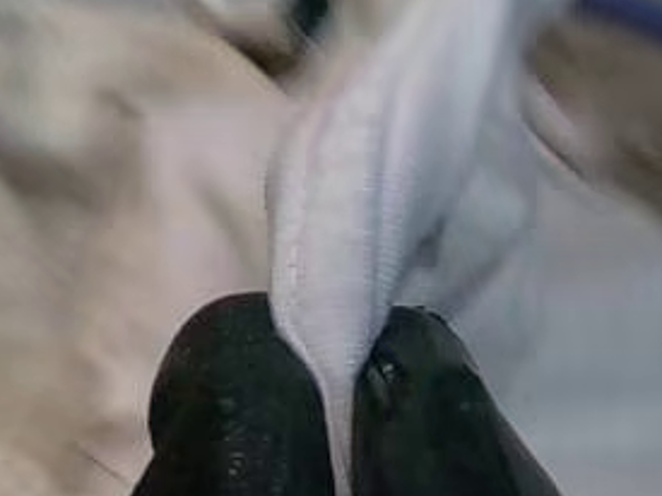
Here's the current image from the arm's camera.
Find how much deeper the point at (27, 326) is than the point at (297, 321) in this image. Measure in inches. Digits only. 6.5
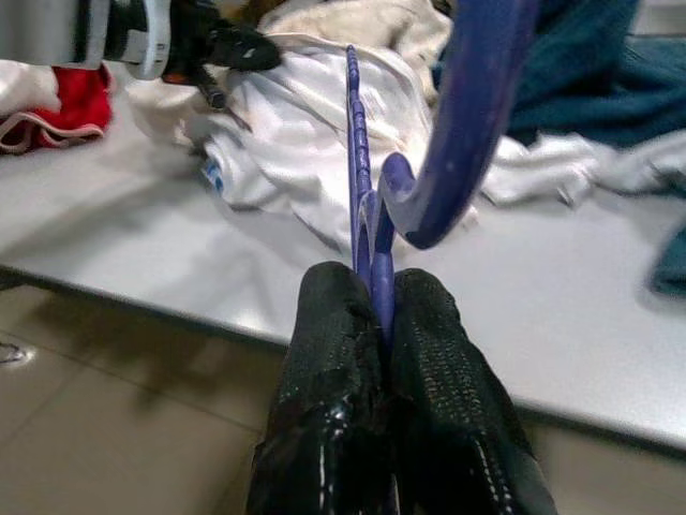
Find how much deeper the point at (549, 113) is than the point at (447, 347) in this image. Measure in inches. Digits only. 9.9
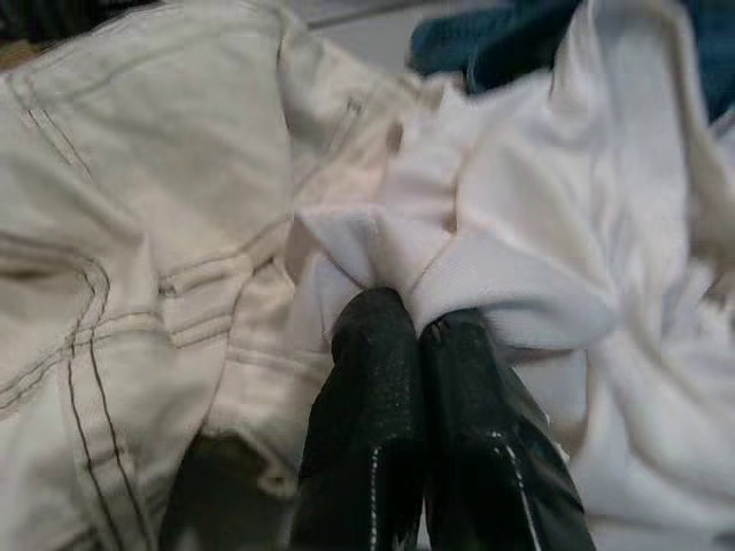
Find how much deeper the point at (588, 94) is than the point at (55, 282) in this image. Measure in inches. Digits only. 1.1
